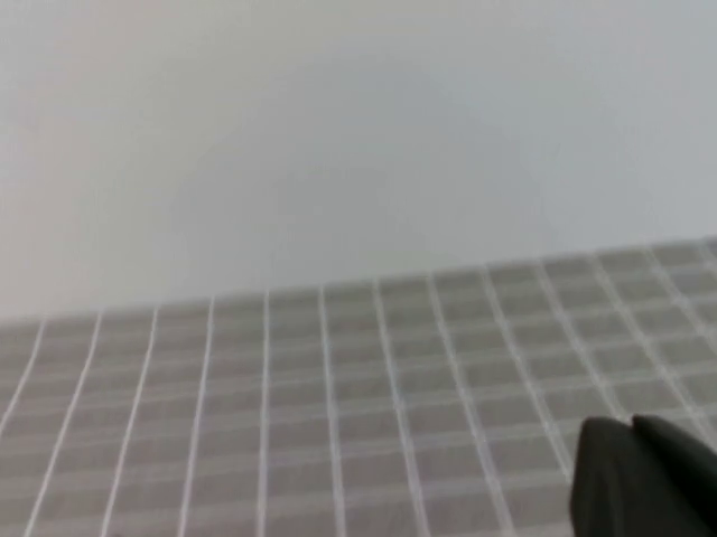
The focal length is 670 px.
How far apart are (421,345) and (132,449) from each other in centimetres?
24.1

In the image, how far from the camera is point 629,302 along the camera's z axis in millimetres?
590

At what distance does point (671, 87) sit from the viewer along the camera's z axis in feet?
1.835

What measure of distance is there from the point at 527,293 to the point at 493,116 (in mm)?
164

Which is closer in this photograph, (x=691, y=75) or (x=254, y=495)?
(x=254, y=495)

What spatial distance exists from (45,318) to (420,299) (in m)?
0.331

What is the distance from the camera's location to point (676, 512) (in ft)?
0.273

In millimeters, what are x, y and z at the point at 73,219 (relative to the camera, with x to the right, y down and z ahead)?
(-219, -45, 540)

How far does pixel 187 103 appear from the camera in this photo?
1.649 feet

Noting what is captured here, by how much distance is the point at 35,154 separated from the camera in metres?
0.506

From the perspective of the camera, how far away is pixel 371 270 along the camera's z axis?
61.6 centimetres

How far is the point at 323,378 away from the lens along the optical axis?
0.547 metres

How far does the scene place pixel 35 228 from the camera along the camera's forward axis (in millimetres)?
539

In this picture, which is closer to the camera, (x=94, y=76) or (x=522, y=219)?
(x=94, y=76)

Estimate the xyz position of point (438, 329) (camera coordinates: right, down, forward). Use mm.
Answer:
(78, 47, 584)

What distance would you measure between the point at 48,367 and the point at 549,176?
1.486ft

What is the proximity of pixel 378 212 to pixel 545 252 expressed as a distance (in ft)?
0.552

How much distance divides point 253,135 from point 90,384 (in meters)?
0.238

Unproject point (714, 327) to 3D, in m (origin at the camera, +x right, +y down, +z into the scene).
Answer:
(0.299, 0.042, 0.558)

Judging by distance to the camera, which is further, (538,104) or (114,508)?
(538,104)

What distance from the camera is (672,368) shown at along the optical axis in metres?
0.521
